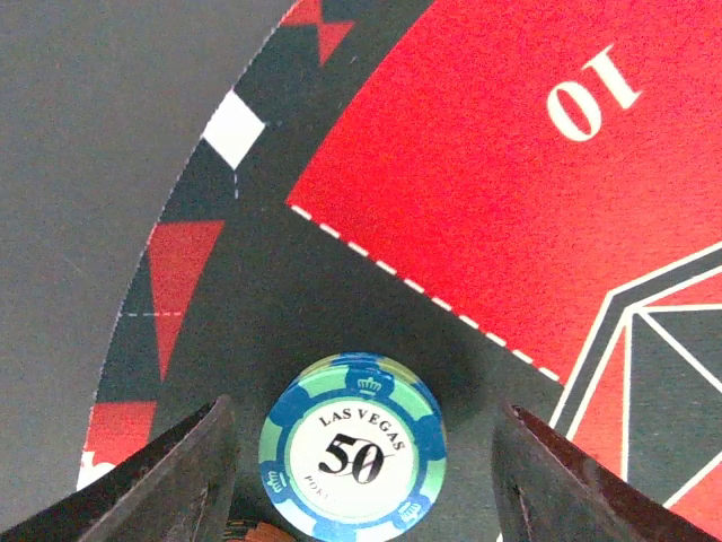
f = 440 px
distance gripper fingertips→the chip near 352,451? 0.6 cm
